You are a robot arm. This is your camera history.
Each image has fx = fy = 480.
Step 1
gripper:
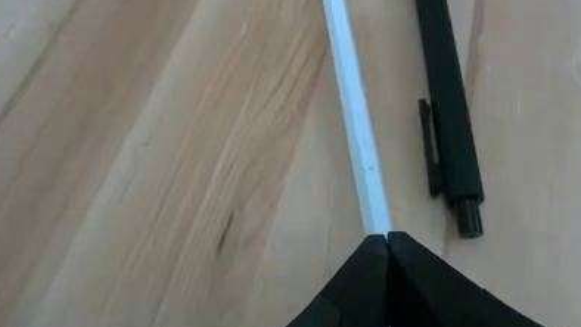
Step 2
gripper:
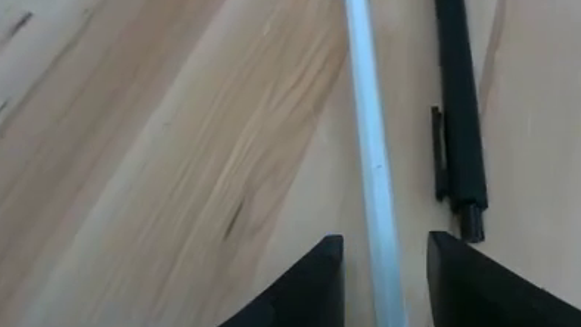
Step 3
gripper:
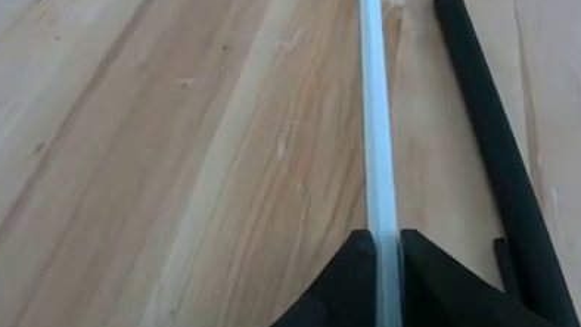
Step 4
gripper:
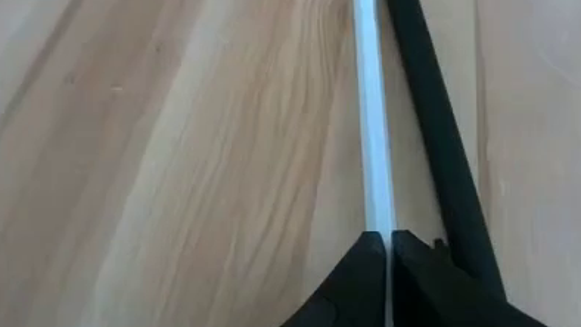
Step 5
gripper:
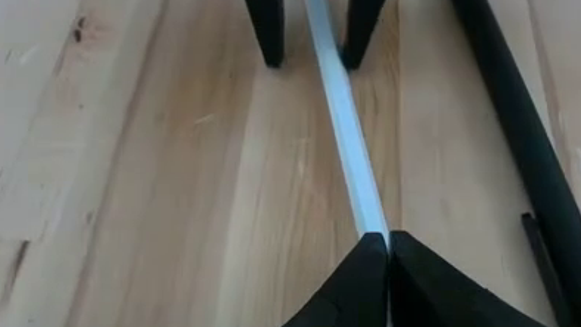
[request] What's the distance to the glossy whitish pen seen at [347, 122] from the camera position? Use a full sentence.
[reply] Looking through the camera, the glossy whitish pen seen at [347, 122] is about 123 millimeters away.
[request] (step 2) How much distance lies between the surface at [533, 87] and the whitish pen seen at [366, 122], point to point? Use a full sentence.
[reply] The 3D distance between the surface at [533, 87] and the whitish pen seen at [366, 122] comes to 61 millimeters.
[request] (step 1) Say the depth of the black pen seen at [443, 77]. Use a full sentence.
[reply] The z-distance from the camera to the black pen seen at [443, 77] is 139 millimeters.
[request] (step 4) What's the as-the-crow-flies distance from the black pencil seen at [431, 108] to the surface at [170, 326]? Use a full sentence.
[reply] In the real scene, the black pencil seen at [431, 108] and the surface at [170, 326] are separated by 62 millimeters, point to point.
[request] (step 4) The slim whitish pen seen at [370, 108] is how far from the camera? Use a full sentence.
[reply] The slim whitish pen seen at [370, 108] has a depth from the camera of 96 millimeters.
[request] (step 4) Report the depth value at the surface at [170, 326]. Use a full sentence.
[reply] Seen from the camera, the surface at [170, 326] lies at a depth of 72 millimeters.
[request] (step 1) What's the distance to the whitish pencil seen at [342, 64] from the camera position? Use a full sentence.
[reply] The whitish pencil seen at [342, 64] appears at a camera distance of 145 millimeters.
